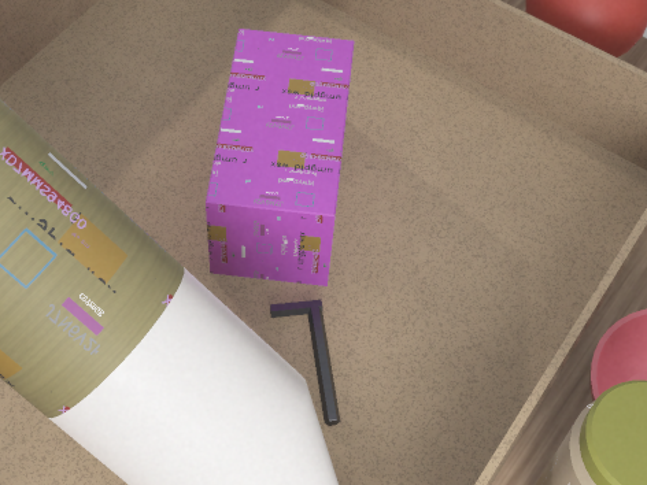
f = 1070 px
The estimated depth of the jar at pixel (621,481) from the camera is 0.449 metres.
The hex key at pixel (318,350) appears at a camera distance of 0.596 metres.
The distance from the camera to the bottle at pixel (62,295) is 0.424 metres.
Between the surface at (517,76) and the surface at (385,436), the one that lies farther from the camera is the surface at (517,76).
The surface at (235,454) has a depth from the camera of 0.450 metres.
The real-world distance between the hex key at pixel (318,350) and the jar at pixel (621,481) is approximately 0.198 metres.
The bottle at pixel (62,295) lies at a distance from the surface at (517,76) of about 0.376 metres.
